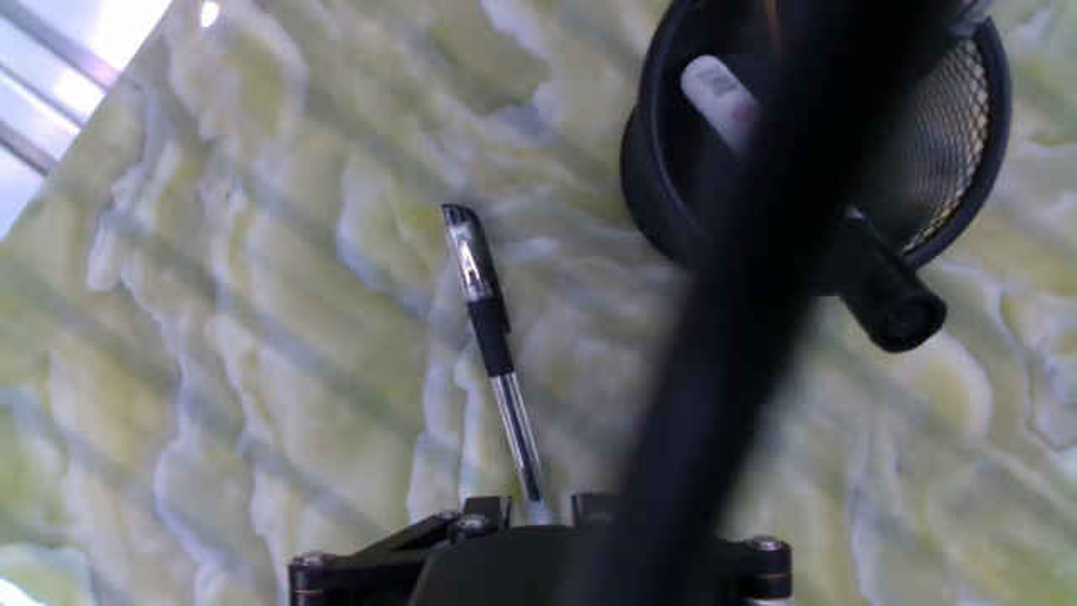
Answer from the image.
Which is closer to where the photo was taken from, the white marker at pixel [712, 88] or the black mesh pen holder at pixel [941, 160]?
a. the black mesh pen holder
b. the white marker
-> a
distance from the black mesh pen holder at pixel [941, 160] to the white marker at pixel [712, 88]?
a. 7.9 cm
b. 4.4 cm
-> a
